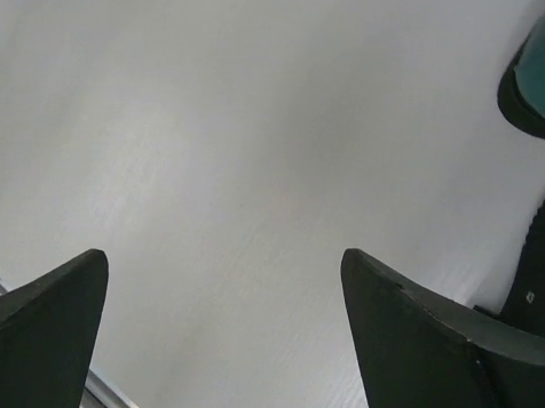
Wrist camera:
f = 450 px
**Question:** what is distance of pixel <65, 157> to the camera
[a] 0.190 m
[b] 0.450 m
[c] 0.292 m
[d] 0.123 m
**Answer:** [b]

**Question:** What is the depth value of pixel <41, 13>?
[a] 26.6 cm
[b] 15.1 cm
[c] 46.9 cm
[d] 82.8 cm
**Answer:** [c]

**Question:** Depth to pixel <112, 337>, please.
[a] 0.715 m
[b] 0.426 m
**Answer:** [b]

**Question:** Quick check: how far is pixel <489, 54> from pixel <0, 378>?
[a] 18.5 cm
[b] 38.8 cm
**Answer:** [b]

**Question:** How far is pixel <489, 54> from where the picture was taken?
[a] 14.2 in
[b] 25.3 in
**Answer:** [a]

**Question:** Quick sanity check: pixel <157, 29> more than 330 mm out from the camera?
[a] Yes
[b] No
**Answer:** [a]

